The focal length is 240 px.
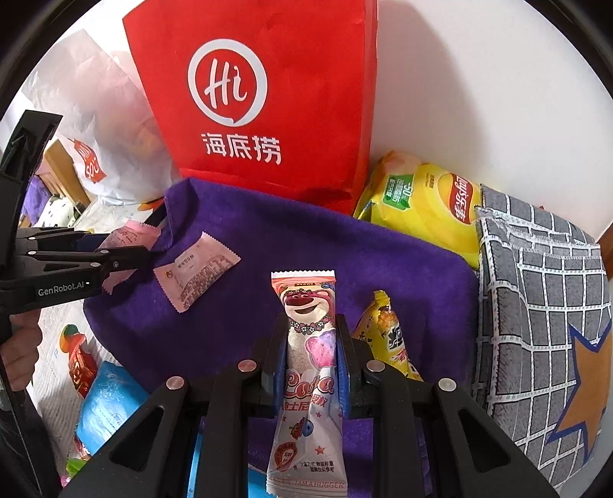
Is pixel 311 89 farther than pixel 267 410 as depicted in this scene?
Yes

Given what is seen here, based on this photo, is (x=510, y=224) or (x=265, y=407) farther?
(x=510, y=224)

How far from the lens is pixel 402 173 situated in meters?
0.23

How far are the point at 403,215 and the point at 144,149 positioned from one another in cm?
32.7

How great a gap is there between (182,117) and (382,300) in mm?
250

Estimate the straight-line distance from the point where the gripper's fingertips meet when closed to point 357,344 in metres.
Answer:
0.04

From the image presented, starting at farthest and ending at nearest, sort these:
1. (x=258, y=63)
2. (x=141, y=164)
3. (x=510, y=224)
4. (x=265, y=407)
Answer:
(x=141, y=164)
(x=510, y=224)
(x=258, y=63)
(x=265, y=407)

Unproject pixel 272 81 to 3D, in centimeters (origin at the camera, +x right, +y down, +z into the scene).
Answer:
(-2.8, -12.9, 13.3)

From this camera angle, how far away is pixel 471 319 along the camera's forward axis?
6.03 inches

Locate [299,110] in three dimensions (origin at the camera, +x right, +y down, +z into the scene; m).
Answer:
(-0.009, -0.110, 0.149)

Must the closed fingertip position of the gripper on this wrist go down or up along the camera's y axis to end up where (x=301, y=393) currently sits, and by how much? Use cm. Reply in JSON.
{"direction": "down", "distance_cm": 2.0}

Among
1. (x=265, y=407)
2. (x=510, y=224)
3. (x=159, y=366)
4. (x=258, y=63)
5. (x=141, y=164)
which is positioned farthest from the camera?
(x=141, y=164)

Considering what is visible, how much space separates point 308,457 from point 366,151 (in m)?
0.25

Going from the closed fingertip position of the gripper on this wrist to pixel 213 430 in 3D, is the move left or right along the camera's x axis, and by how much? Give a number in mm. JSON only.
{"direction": "left", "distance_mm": 28}

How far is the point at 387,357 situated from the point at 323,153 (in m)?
0.15

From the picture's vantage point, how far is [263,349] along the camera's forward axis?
0.09 metres

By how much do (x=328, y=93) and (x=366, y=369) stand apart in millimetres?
160

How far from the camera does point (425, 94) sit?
0.614ft

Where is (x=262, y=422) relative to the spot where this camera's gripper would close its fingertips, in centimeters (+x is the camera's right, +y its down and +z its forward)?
(-3.8, 8.3, 1.3)

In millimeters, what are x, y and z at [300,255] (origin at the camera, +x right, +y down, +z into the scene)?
(-10, -5, 226)

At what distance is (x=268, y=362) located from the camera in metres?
0.08

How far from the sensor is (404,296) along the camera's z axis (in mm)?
194

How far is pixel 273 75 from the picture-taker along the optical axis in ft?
0.42

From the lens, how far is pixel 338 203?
0.717ft

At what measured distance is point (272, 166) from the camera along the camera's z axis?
20.4 centimetres

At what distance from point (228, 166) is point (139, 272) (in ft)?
0.50
